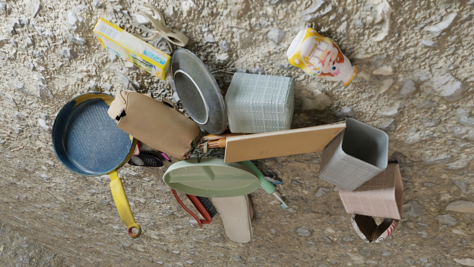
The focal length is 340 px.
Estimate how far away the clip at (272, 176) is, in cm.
85.3
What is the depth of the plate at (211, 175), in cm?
80.9
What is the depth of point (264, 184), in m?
0.855
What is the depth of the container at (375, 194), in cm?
71.4
